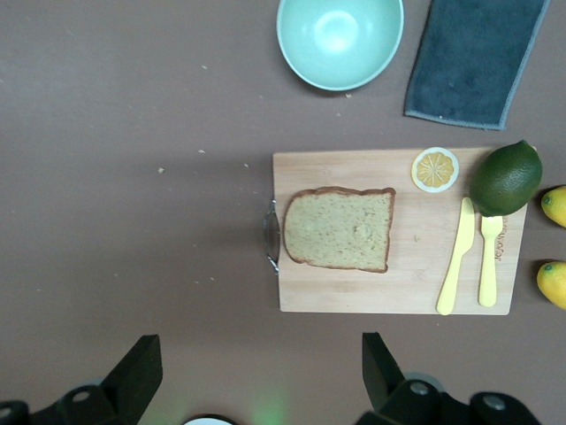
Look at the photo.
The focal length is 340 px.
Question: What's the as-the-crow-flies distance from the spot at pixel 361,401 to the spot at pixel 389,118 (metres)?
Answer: About 0.452 meters, straight-line.

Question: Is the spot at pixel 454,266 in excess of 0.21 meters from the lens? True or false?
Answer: True.

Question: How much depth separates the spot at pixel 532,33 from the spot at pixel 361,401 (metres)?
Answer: 0.175 meters, approximately.

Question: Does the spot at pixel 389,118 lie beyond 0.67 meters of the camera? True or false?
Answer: False.

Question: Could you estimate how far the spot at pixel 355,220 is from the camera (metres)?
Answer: That's 0.447 meters.

